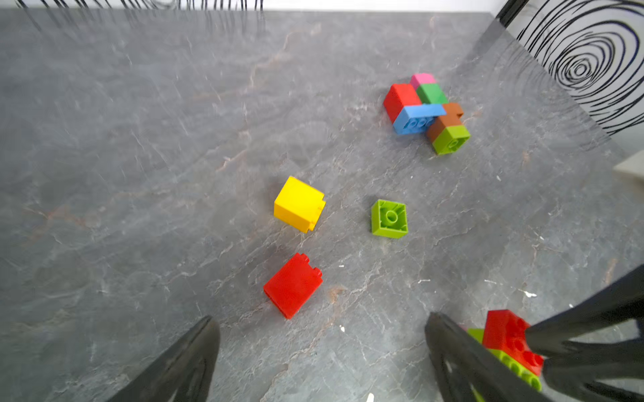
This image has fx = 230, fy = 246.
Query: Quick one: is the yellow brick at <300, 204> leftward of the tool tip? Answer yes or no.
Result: yes
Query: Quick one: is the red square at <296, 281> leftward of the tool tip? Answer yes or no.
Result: yes
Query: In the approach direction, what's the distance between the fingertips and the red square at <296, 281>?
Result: Something like 7.5 cm.
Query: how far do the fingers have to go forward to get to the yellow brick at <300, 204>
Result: 12.8 cm from the fingertips.
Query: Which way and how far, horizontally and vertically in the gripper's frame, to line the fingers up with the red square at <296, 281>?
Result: Shift 2.0 cm left and 5.0 cm down.
